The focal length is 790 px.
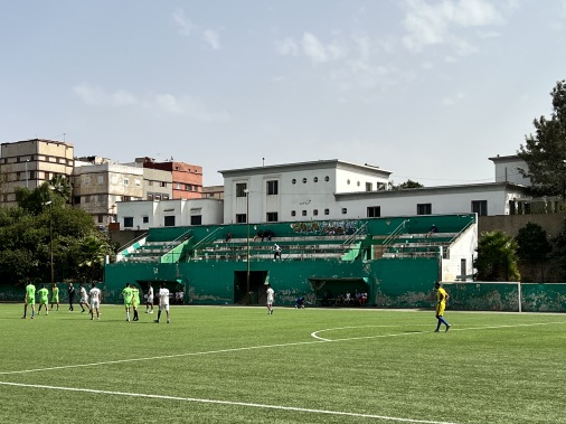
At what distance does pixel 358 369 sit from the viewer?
1767cm

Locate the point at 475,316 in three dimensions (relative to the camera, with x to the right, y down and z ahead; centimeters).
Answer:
(1127, 608, 4611)

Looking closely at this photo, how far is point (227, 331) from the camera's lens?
105 feet

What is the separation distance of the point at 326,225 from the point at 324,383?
63033 millimetres

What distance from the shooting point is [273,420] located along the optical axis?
11.7 metres

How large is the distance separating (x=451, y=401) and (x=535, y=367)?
5.54 meters

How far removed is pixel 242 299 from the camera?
74.7 m

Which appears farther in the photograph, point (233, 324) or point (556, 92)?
point (556, 92)

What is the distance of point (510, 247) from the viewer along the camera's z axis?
6475 centimetres

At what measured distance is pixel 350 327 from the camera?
34016 mm

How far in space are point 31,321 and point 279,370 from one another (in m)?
28.1

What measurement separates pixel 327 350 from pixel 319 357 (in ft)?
6.46

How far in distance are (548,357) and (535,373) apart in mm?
3507

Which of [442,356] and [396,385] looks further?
[442,356]

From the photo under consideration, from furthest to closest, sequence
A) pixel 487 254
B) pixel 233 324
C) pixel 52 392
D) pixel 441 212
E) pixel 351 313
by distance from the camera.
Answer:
1. pixel 441 212
2. pixel 487 254
3. pixel 351 313
4. pixel 233 324
5. pixel 52 392

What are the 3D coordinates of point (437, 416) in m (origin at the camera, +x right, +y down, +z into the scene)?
(2.31, 3.06, 11.76)

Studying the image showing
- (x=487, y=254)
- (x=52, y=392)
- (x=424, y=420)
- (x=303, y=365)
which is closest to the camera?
(x=424, y=420)

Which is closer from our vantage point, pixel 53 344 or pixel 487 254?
pixel 53 344

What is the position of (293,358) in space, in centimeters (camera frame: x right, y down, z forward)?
(27, 378, 2035)

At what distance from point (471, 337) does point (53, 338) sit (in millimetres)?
15016

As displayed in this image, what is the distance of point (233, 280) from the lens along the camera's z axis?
73.7 meters

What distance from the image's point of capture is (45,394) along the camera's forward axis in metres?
14.4

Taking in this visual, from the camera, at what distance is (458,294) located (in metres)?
57.8
